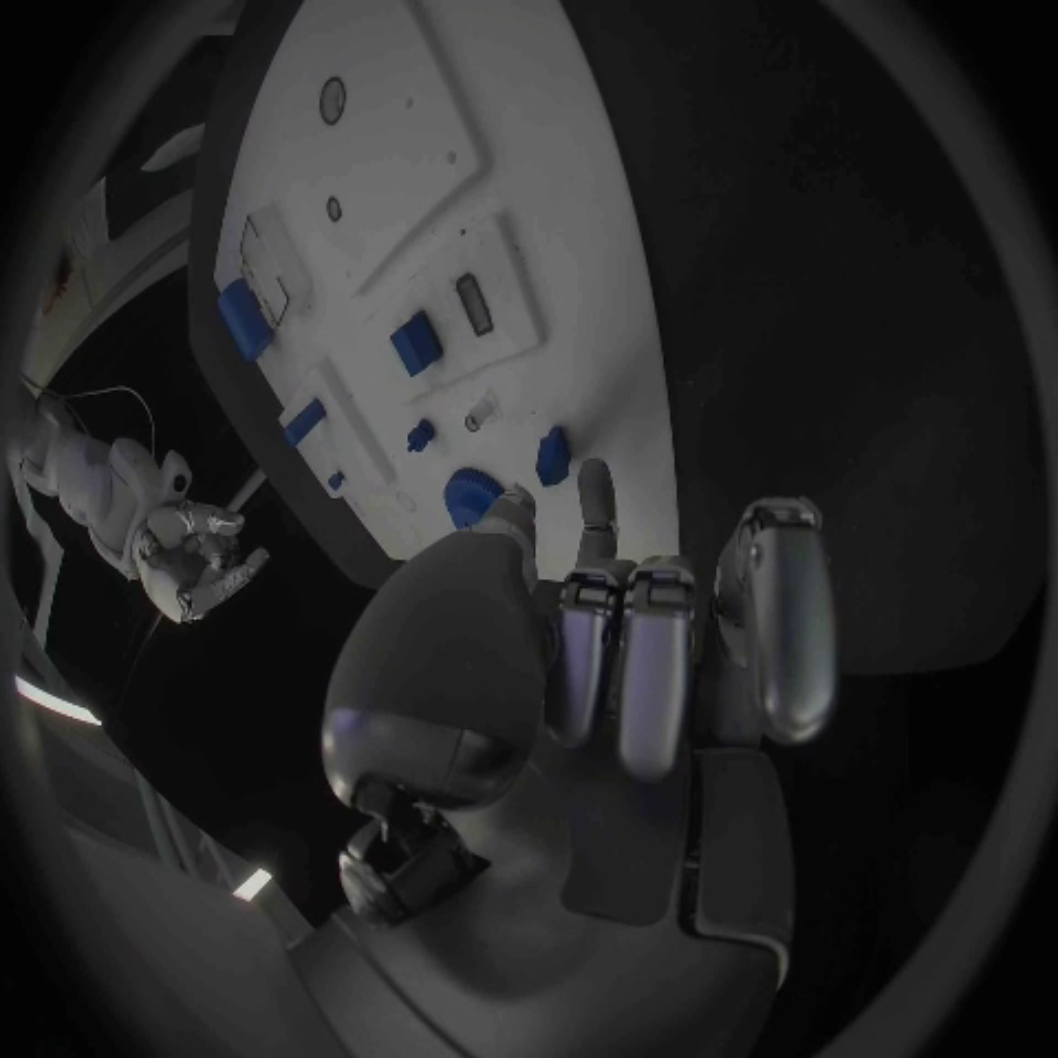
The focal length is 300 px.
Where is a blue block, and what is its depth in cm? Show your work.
Position in the image: (417, 342)
Opposite edges: (406, 323), (428, 364)
Span in pixels = √((428 − 406)² + (364 − 323)²) = 47 px
True span ≈ 2.1 cm
Depth = focal length × true span / span in pixels = 300 × 2.1 / 47 = 13.4 cm
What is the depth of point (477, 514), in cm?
21.2
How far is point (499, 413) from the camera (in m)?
0.173
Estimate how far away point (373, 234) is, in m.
0.114
